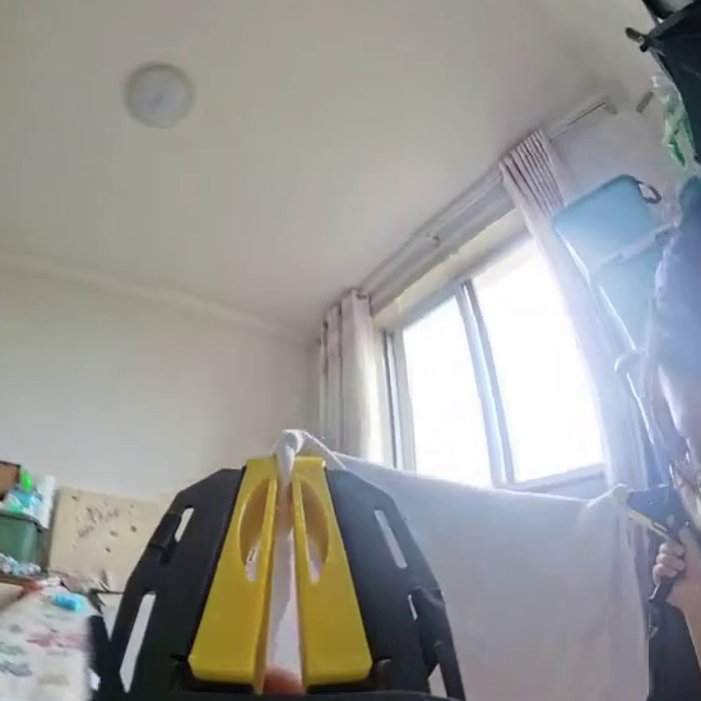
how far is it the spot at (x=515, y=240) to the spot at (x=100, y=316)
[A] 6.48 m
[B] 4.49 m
A
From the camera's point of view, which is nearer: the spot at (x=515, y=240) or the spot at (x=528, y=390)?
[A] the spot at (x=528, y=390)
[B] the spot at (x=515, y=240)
A
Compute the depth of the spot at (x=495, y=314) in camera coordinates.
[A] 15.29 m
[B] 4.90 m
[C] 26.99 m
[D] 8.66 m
B
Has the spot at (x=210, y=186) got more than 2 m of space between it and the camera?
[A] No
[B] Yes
B
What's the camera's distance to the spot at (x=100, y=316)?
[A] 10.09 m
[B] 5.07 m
B
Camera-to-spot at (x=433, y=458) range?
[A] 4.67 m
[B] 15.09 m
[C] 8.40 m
A
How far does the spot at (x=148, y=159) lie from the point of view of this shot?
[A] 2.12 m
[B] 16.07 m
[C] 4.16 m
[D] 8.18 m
C
